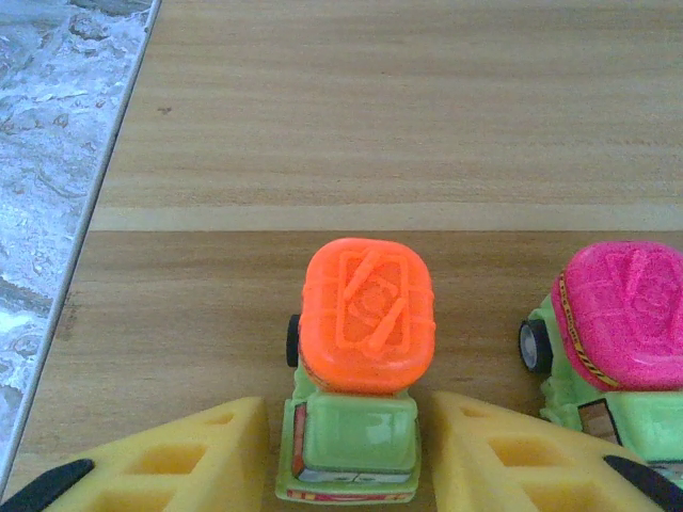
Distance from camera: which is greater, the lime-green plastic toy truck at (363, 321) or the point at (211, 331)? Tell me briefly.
The more distant is the point at (211, 331).

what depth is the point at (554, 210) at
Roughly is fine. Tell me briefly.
Roughly 126 millimetres from the viewpoint.

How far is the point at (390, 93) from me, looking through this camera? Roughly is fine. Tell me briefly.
About 148 millimetres from the camera.

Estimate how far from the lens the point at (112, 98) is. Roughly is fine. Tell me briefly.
The camera is 370 millimetres from the point at (112, 98).

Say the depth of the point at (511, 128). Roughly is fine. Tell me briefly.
Maybe 141 millimetres.

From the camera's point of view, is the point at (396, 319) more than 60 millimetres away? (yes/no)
Yes

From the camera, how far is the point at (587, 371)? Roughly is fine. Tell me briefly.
Estimated at 82 millimetres.

